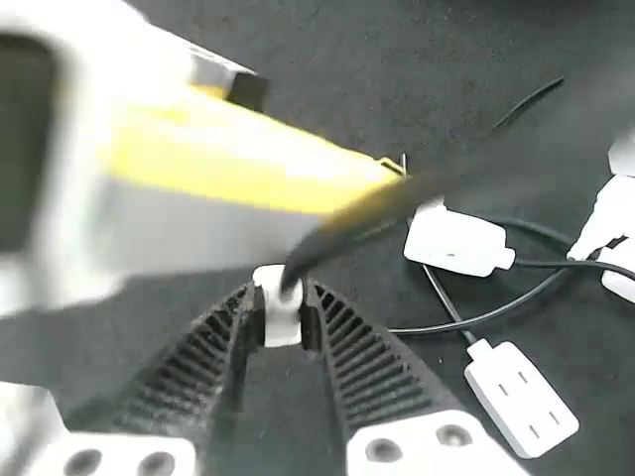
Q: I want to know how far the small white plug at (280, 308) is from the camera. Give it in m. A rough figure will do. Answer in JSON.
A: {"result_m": 0.13}
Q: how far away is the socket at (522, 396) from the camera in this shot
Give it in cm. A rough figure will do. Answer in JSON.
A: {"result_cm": 22}
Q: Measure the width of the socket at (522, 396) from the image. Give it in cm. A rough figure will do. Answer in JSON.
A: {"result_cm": 3}
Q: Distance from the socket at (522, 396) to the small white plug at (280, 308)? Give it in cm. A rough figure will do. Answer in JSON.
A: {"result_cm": 16}
